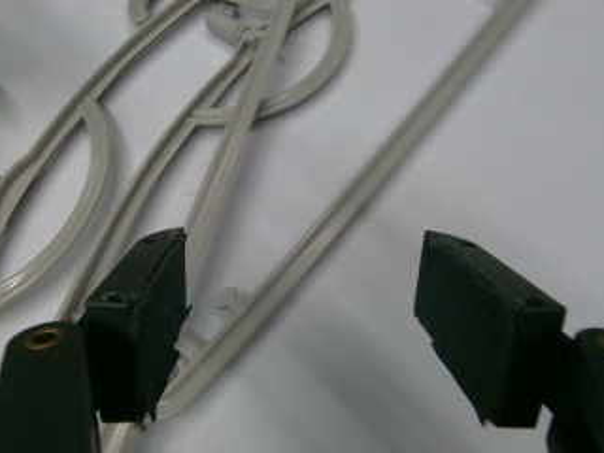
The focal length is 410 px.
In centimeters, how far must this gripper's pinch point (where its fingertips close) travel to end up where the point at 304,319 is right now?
6.0

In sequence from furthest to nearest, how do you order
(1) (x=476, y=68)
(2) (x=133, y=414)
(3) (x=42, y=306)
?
(1) (x=476, y=68) > (3) (x=42, y=306) > (2) (x=133, y=414)

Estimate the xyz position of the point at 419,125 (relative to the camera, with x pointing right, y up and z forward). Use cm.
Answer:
(5.7, 4.9, 20.5)

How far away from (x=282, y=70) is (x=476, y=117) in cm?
10.1

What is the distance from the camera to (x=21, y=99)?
0.211 metres

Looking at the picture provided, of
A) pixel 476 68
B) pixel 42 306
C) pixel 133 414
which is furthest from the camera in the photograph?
pixel 476 68

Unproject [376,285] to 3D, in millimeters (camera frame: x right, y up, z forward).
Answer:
(30, -24, 171)

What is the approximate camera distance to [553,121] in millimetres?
208

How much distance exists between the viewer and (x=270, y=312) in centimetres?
16.2

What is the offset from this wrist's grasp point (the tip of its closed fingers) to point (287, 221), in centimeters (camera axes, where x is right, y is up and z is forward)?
(-0.4, 0.9, 7.0)

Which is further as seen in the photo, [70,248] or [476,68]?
[476,68]

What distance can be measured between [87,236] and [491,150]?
191 millimetres

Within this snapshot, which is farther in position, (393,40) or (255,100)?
(393,40)

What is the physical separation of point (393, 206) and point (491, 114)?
7.3 centimetres

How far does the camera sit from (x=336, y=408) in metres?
0.151

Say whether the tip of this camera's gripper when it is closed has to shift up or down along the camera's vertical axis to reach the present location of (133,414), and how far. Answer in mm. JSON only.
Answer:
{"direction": "down", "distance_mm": 26}

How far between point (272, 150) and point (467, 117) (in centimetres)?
9.6

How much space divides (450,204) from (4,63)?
25.6cm

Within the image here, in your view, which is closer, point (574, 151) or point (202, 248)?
point (202, 248)

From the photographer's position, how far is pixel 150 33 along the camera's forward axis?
0.750ft

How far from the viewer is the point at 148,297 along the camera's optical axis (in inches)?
2.76

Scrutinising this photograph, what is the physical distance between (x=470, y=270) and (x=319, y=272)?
0.305 ft

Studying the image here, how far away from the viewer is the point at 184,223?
181 millimetres

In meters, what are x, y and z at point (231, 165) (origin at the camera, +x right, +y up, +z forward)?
(-0.034, 0.029, 0.194)

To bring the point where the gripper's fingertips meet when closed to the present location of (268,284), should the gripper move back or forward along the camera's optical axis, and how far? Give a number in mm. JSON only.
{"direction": "forward", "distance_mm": 54}

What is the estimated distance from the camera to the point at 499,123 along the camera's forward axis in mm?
207

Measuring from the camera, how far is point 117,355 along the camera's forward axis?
6.6cm
